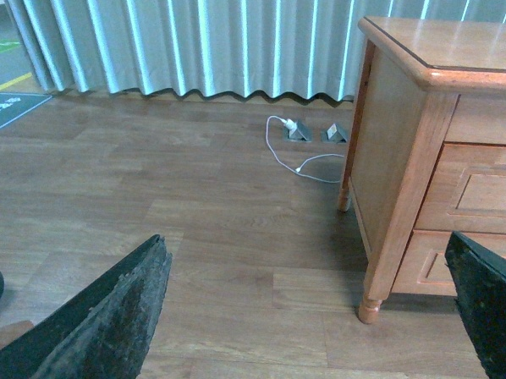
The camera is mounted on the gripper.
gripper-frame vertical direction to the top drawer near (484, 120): down
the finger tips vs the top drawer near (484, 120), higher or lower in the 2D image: lower
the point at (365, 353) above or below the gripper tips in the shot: below
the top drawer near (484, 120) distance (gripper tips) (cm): 41
